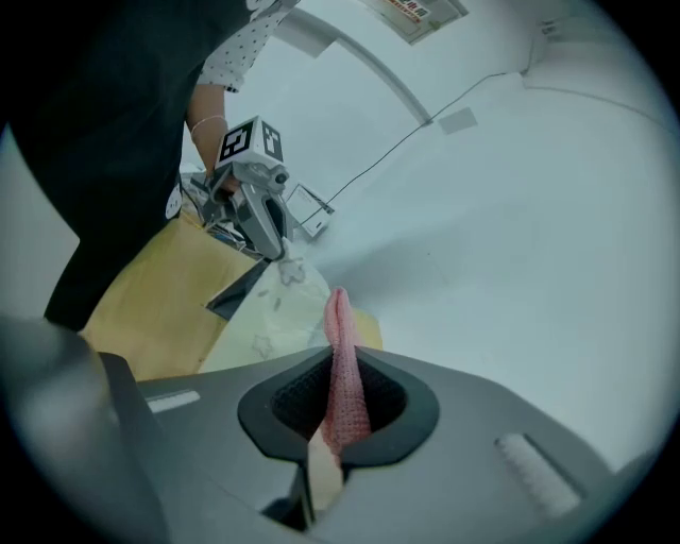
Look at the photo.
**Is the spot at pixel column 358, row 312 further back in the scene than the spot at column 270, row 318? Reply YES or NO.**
YES

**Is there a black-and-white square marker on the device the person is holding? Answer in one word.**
Yes

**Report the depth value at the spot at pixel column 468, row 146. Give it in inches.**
about 19.8 inches

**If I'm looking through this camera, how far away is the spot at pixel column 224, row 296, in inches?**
about 6.5 inches

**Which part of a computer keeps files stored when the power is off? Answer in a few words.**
The hard drive or SSD

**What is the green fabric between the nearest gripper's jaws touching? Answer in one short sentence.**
The fabric between the jaws is pink, not green, and the jaws are touching it.

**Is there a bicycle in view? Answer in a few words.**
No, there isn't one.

